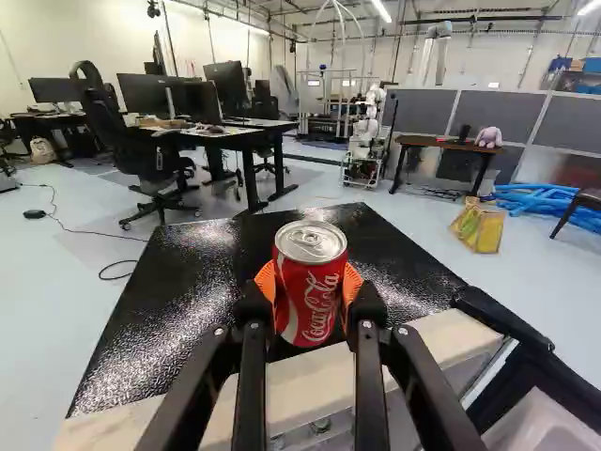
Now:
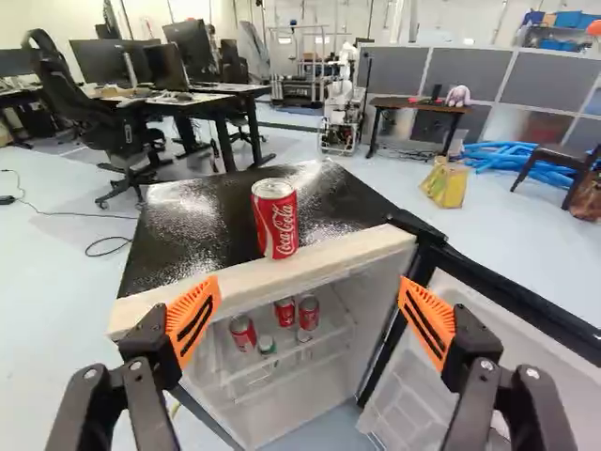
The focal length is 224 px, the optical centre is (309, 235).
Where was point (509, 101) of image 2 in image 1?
[543, 144]
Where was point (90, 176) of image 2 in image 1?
[121, 196]
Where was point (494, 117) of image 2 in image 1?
[527, 159]
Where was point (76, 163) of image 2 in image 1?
[110, 184]
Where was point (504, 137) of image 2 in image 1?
[539, 179]
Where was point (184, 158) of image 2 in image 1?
[210, 185]
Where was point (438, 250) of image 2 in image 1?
[537, 361]
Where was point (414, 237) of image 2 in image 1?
[499, 336]
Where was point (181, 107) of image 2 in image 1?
[212, 139]
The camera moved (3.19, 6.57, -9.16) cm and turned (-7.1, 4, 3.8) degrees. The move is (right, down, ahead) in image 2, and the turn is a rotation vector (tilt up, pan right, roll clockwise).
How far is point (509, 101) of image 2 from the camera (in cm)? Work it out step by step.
Same point in image 1: (543, 144)
Lens distortion: too large to triangulate
Depth ≈ 259.4 cm
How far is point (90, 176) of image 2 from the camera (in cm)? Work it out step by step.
Same point in image 1: (121, 196)
Lens distortion: small
Without the rotation = (121, 196) rotated by (7.1, -4, -3.8) degrees = (83, 177)
Parallax in x = 83 − 90 = -7 px, too small to triangulate
Depth ≈ 239.1 cm
